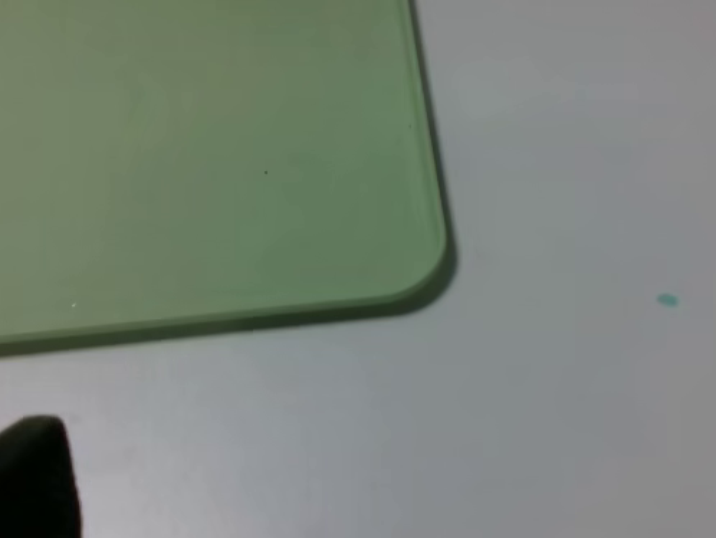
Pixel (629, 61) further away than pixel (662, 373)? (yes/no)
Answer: Yes.
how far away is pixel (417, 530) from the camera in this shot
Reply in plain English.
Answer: 35 cm or so.
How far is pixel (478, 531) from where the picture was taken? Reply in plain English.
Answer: Maybe 34 cm.
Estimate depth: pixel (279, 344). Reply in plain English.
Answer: 40 cm.
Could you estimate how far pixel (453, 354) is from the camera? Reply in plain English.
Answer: I'd say 39 cm.
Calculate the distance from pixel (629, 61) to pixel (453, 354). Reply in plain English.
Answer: Straight line: 21 cm.
